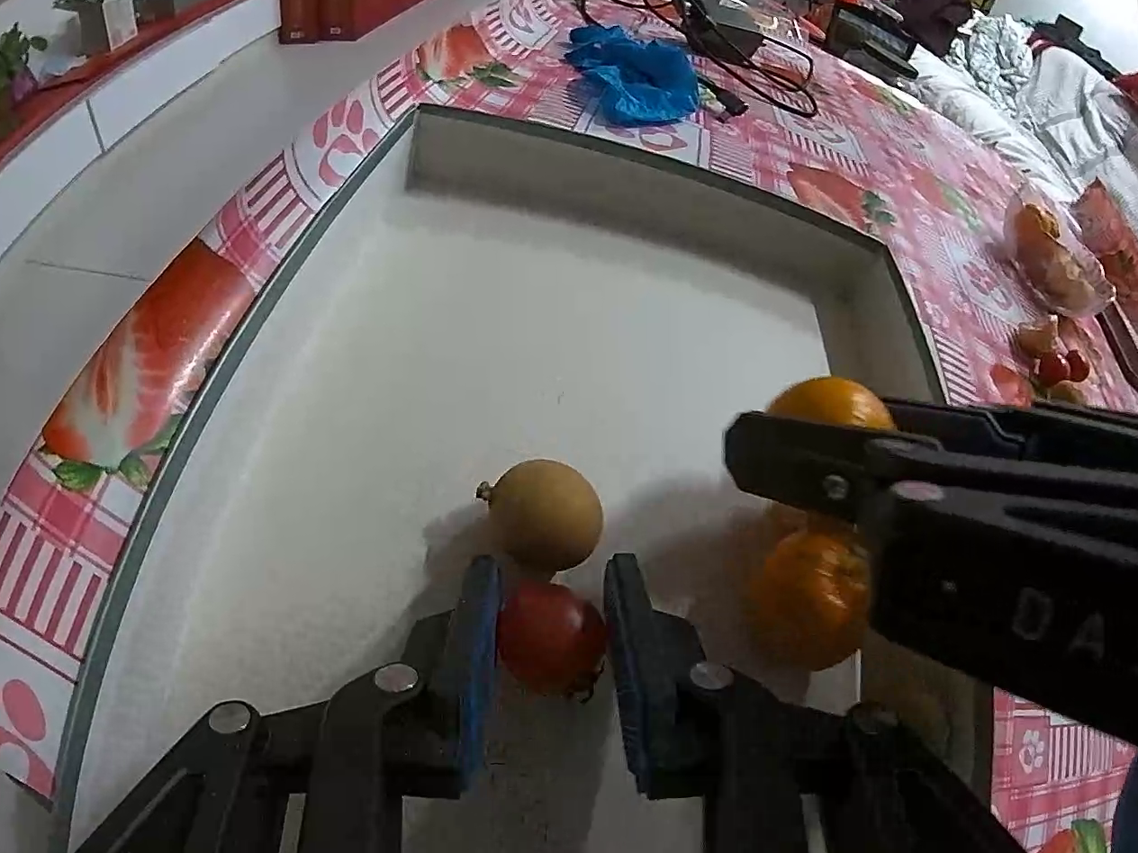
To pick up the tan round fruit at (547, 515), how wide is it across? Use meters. About 0.02 meters
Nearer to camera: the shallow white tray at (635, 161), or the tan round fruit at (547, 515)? The tan round fruit
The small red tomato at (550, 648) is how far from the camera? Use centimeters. About 10 centimeters
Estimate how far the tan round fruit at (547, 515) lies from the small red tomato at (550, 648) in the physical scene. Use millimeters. About 27 millimeters
